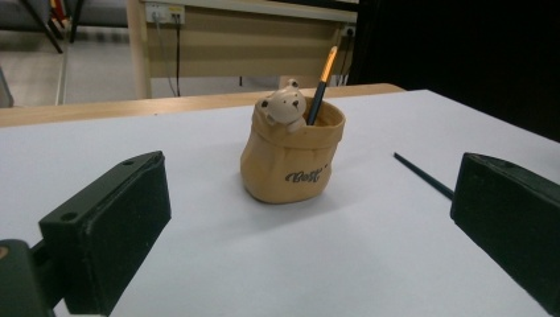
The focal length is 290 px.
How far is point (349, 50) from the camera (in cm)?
190.6
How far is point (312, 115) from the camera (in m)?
0.252
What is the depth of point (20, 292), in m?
0.046
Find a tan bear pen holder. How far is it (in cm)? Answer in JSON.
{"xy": [288, 152], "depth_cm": 22.4}
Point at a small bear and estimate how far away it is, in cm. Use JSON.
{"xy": [283, 106], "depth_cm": 19.9}
